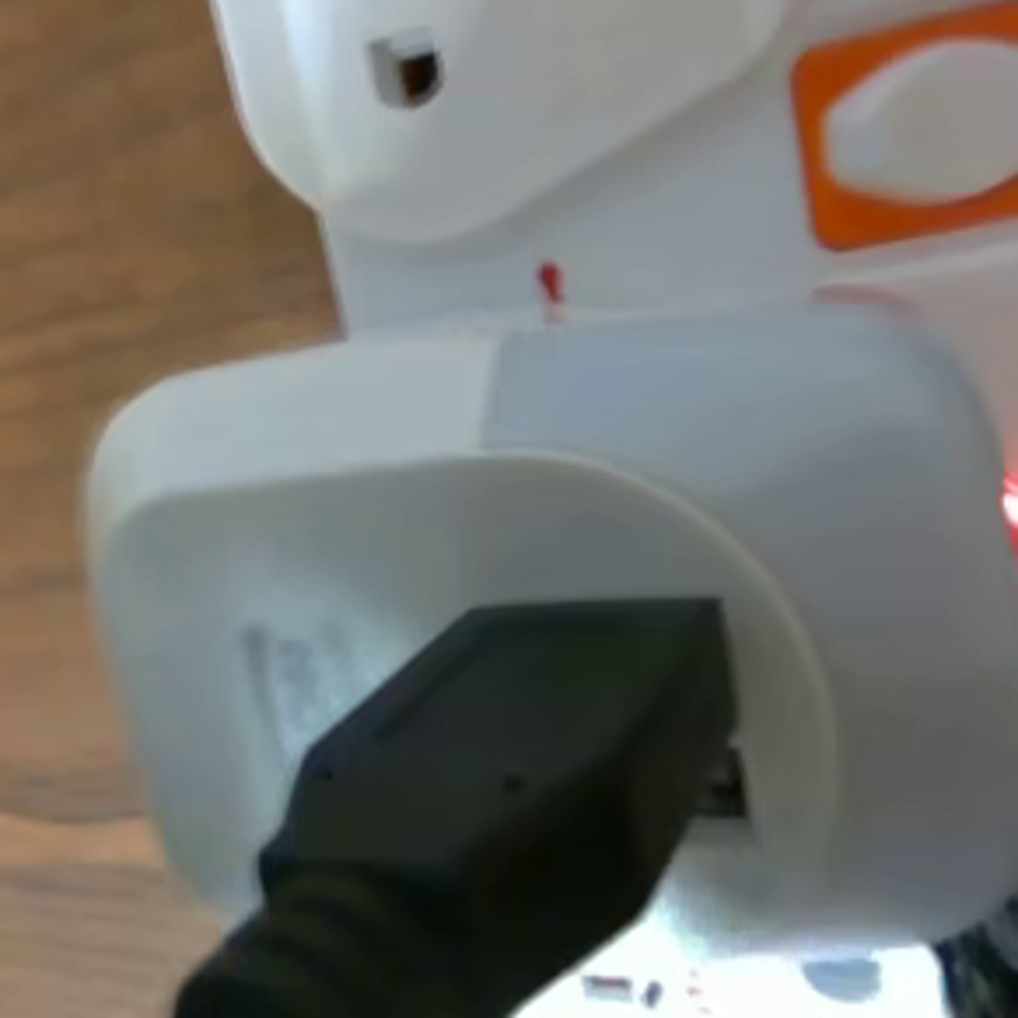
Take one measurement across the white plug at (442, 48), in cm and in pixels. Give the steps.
True size ~ 4.4 cm
Edge pixels: (225, 48), (764, 48)
Apparent size = 764 - 225 = 539 px
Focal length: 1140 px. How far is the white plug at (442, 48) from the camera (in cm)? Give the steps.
Depth = focal length * true size / apparent size = 1140 * 4.4 / 539 = 9.3 cm
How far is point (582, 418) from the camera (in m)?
0.069
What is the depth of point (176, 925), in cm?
17.3
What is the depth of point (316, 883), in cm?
4.2
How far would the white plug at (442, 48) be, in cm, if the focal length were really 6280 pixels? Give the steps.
Depth = focal length * true size / apparent size = 6280 * 4.4 / 539 = 51.3 cm
